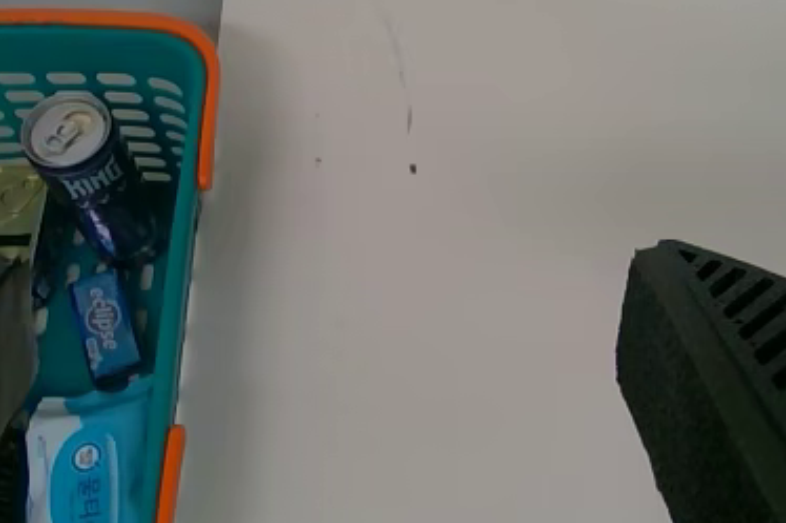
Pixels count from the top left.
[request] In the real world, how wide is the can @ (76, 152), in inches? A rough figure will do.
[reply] 2
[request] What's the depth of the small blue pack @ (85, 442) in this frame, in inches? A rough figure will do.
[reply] 20
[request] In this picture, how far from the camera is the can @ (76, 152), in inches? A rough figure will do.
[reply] 19
